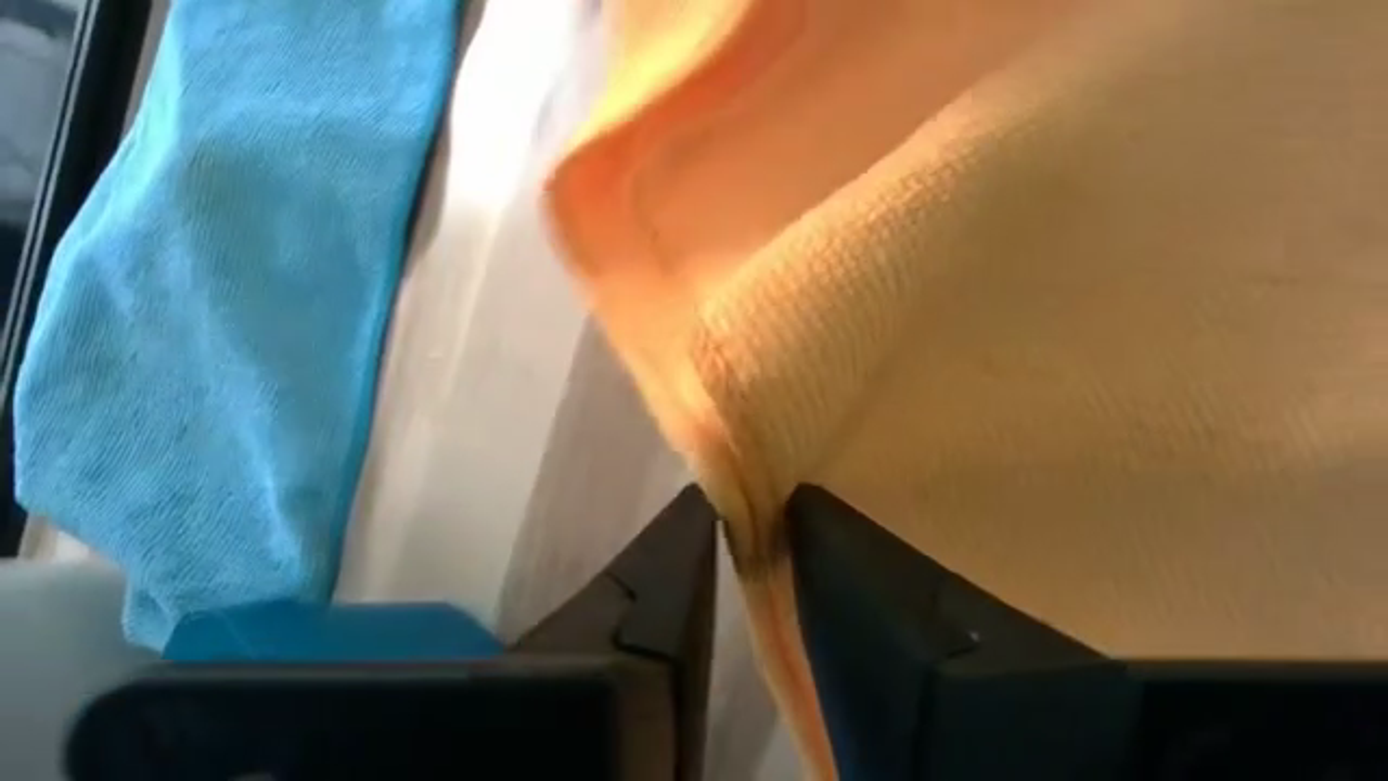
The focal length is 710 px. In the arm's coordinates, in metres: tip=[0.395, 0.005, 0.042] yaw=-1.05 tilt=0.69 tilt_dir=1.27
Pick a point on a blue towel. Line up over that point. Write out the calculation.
Blue towel: at (200, 369)
Spot straight below the gripper: (764, 519)
Offset right in the image ≈ -0.216 m
Offset up in the image ≈ 0.046 m
Image right, in the arm's axes = (cos(yaw), sin(yaw)) = (cos(-1.05), sin(-1.05)) = (0.498, -0.867)
Image up, in the arm's axes = (-sin(yaw), cos(yaw)) = (0.867, 0.498)
Move = offset right × image right + offset up × image up = -0.216 × (0.498, -0.867) + 0.046 × (0.867, 0.498) = (-0.068, 0.210) m
New position = tip + move = (0.395, 0.005) + (-0.068, 0.210) = (0.327, 0.215) m
Distance to move = √((-0.068)² + 0.210²) = 0.221 m
Lined up to begin with (within 0.02 m)? 0.221 ≥ 0.02, so no
